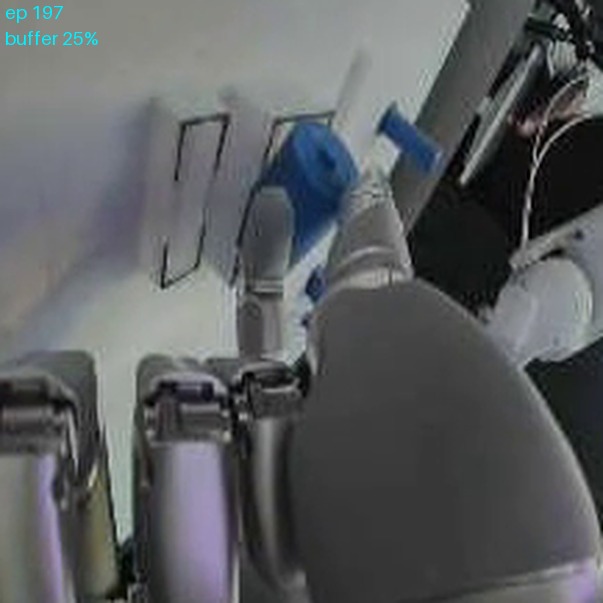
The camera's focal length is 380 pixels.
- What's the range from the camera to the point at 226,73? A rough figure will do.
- In camera coordinates, the point at 226,73 has a depth of 12 cm.
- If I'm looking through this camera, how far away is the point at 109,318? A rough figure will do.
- The point at 109,318 sits 13 cm from the camera.
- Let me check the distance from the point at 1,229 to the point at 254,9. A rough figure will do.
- Going straight from the point at 1,229 to the point at 254,9 covers 9 cm.
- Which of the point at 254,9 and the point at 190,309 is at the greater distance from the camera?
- When the point at 254,9 and the point at 190,309 are compared by camera distance, the farther is the point at 190,309.
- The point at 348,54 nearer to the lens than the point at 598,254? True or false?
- True.
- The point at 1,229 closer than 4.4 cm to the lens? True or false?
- False.
